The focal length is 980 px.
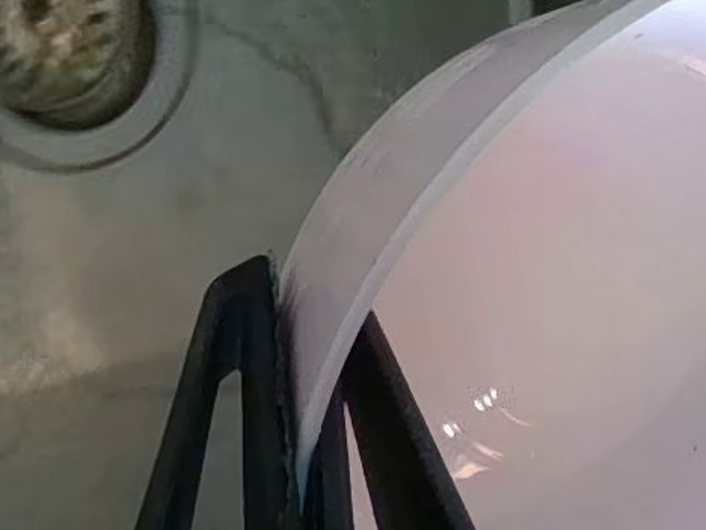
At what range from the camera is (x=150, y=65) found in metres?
0.419

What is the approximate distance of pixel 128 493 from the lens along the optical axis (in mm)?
427

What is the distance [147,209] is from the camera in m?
0.424

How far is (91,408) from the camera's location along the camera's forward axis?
417 mm

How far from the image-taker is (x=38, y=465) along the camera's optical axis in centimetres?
40.6

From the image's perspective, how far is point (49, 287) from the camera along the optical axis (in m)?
0.403

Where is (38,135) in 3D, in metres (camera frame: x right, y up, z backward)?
(-0.130, 0.054, -0.396)

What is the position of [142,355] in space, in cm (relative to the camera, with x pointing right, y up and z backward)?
(-9.4, -4.0, -42.8)

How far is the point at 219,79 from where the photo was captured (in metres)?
0.437

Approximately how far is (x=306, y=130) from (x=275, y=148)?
1.8 centimetres

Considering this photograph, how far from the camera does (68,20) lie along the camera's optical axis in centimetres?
39.9

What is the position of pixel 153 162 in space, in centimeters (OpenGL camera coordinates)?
(-8.7, 4.4, -42.3)

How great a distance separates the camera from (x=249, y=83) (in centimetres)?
44.5
